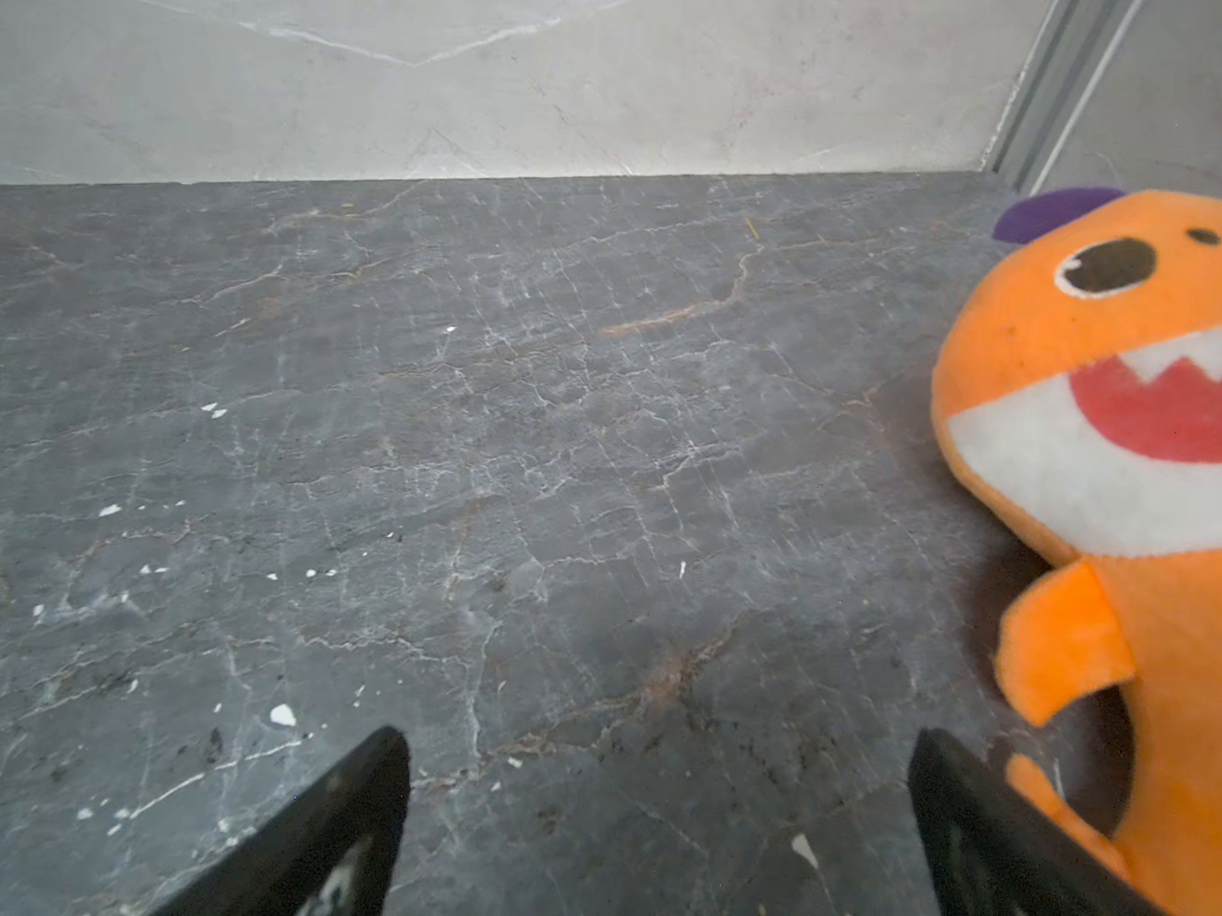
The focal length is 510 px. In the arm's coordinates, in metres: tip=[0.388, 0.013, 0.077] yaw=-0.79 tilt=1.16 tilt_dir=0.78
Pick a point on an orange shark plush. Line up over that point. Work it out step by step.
Orange shark plush: pixel (1178, 411)
Where the gripper would land: (654, 811)
Offset right in the picture ≈ 0.138 m
Offset up in the picture ≈ 0.073 m
Picture right, in the arm's axes = (cos(yaw), sin(yaw)) = (cos(-0.79), sin(-0.79)) = (0.704, -0.710)
Picture up, in the arm's axes = (-sin(yaw), cos(yaw)) = (0.710, 0.704)
Move = offset right × picture right + offset up × picture up = 0.138 × (0.704, -0.710) + 0.073 × (0.710, 0.704) = (0.149, -0.047) m
New position = tip + move = (0.388, 0.013) + (0.149, -0.047) = (0.537, -0.034) m
Distance to move = √(0.149² + (-0.047)²) = 0.156 m
Lined up before the move (within 0.02 m)? 0.156 ≥ 0.02, so no
